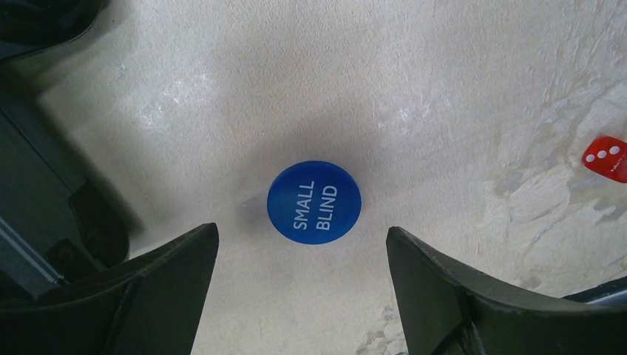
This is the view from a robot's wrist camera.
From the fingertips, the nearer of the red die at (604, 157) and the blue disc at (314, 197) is the blue disc.
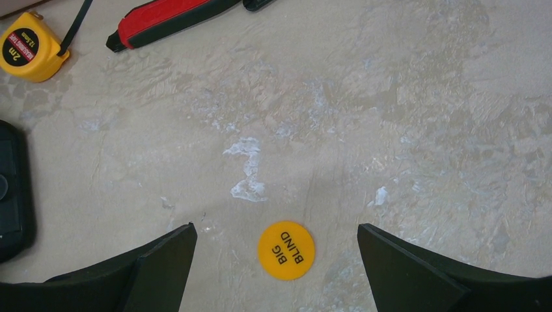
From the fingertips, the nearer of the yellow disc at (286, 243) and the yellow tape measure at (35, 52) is the yellow disc.
